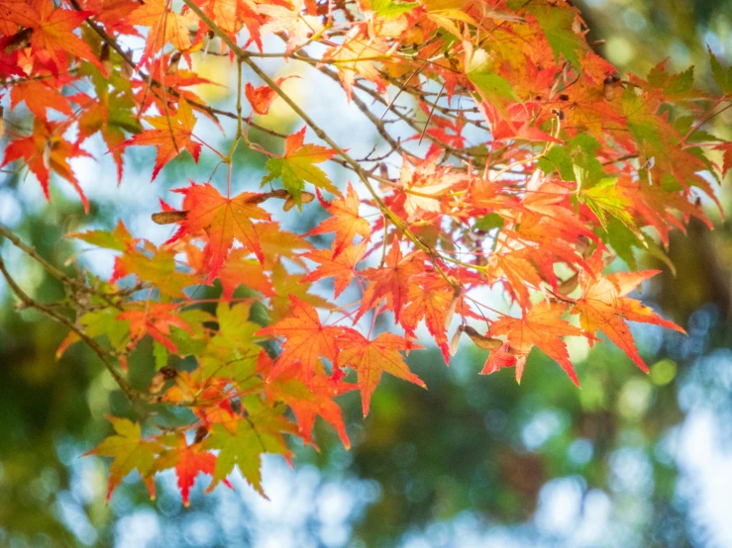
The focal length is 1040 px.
1. How wide is the red maple leaf at 616,308, so I know how far to open the claw (mm)? Digits only.
53
2. From end to end, how long is the maple seed at 481,339 (mm)? Digits only.
18
3. What's the camera depth reading for the red maple leaf at 616,308 (mm)? Digits only.
469
4. Quick one: the maple seed at 481,339 or the green maple leaf at 249,442, which is farther out from the camera?
green maple leaf
